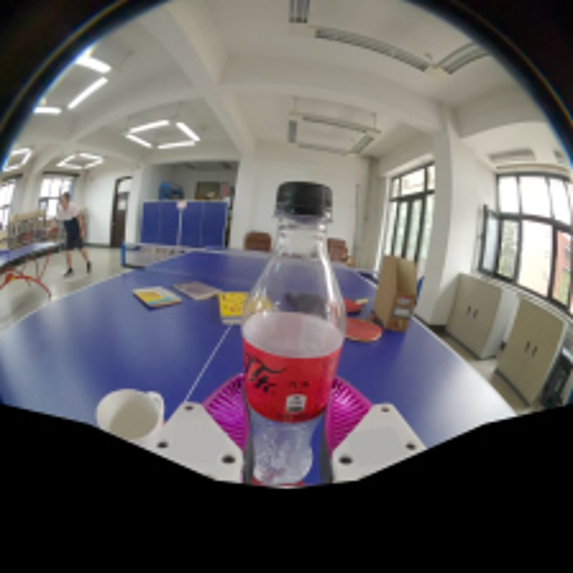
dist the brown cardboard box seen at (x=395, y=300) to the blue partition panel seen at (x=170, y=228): 685.6 cm.
